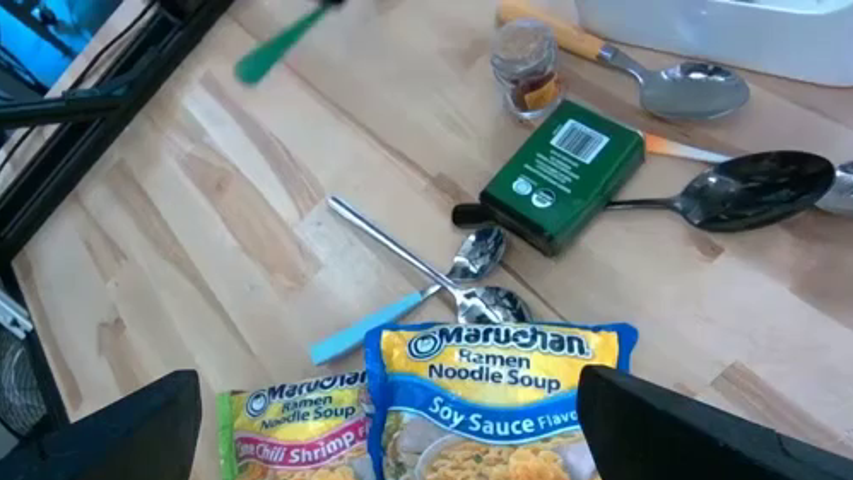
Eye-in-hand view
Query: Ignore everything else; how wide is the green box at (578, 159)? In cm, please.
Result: ~8.4 cm
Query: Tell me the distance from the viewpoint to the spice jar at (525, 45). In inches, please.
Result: ~13.3 in
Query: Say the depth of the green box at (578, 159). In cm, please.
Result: ~32.7 cm
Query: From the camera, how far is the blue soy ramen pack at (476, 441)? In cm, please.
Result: ~28.9 cm
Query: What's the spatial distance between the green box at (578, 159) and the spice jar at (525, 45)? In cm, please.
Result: ~7.9 cm
